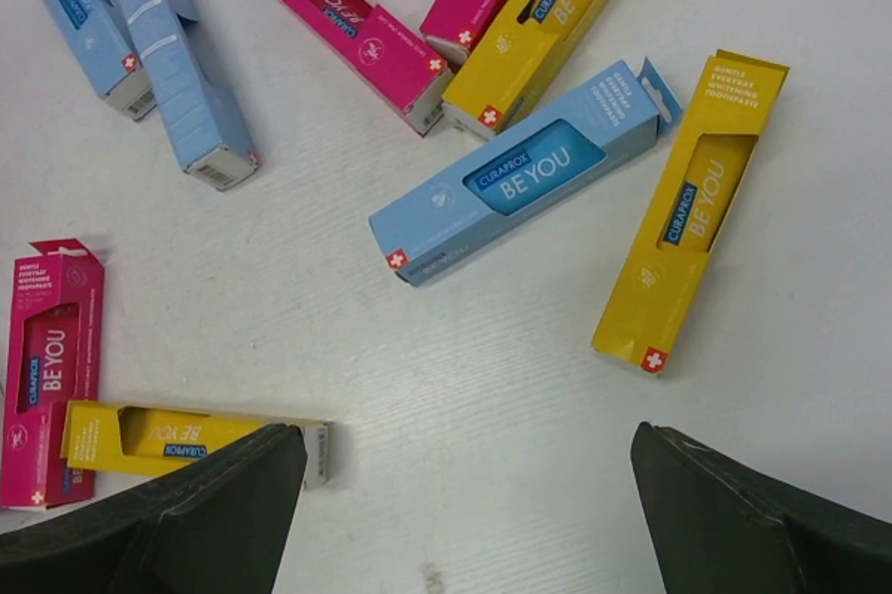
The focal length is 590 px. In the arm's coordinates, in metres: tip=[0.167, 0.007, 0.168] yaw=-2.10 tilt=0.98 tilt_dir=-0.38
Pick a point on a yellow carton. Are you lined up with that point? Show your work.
Yellow carton: at (737, 91)
Spot straight below the gripper: (535, 415)
Error right in the image ≈ 0.102 m
Error up in the image ≈ 0.153 m
Image right, in the arm's axes = (cos(yaw), sin(yaw)) = (cos(-2.10), sin(-2.10)) = (-0.505, -0.863)
Image up, in the arm's axes = (-sin(yaw), cos(yaw)) = (0.863, -0.505)
Move = error right × image right + error up × image up = 0.102 × (-0.505, -0.863) + 0.153 × (0.863, -0.505) = (0.081, -0.165) m
Goal = tip + move = (0.167, 0.007) + (0.081, -0.165) = (0.248, -0.158) m
Distance to move = √(0.081² + (-0.165)²) = 0.184 m
Lined up (within 0.02 m)? 0.184 ≥ 0.02, so no
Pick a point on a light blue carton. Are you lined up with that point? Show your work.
Light blue carton: at (612, 118)
Spot straight below the gripper: (535, 415)
Error right in the image ≈ 0.043 m
Error up in the image ≈ 0.148 m
Image right, in the arm's axes = (cos(yaw), sin(yaw)) = (cos(-2.10), sin(-2.10)) = (-0.505, -0.863)
Image up, in the arm's axes = (-sin(yaw), cos(yaw)) = (0.863, -0.505)
Move = error right × image right + error up × image up = 0.043 × (-0.505, -0.863) + 0.148 × (0.863, -0.505) = (0.106, -0.112) m
Goal = tip + move = (0.167, 0.007) + (0.106, -0.112) = (0.273, -0.105) m
Distance to move = √(0.106² + (-0.112)²) = 0.154 m
Lined up (within 0.02 m)? 0.154 ≥ 0.02, so no
